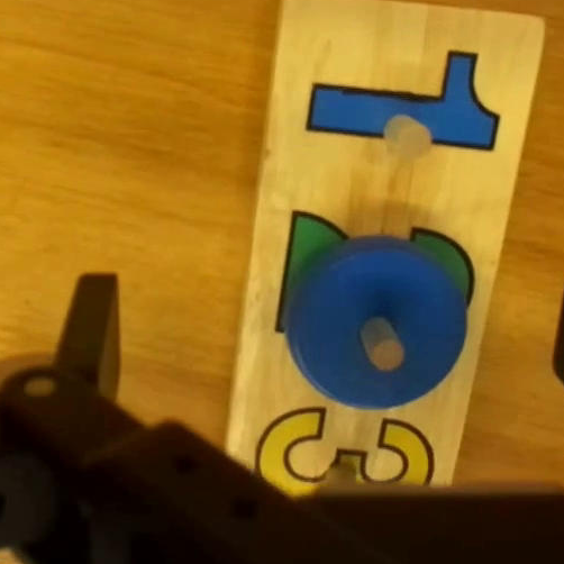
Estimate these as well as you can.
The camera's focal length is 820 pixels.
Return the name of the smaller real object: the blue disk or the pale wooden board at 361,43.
The blue disk

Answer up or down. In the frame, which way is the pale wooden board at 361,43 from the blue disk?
Up

